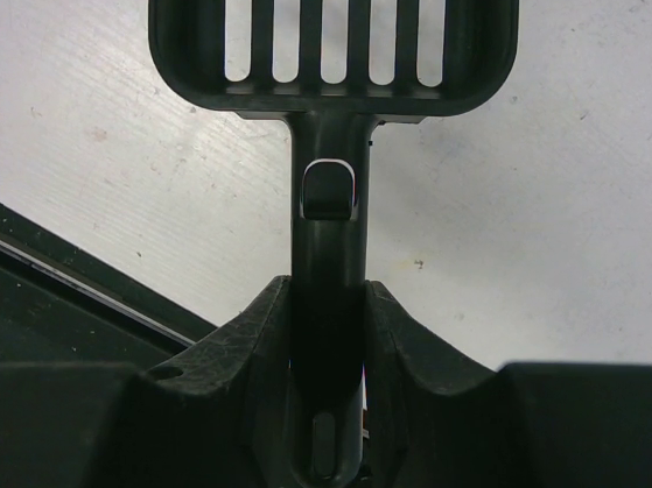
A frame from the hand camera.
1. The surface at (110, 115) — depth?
It's roughly 23.3 cm from the lens.
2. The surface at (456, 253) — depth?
It's roughly 26.2 cm from the lens.
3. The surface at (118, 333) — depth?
It's roughly 29.1 cm from the lens.
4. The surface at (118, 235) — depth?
It's roughly 26.2 cm from the lens.
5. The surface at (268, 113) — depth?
It's roughly 12.5 cm from the lens.
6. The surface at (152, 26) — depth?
It's roughly 12.2 cm from the lens.
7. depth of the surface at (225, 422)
Close to 5.8 cm.
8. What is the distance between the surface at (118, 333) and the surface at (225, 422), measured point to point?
Estimated: 26.3 cm.
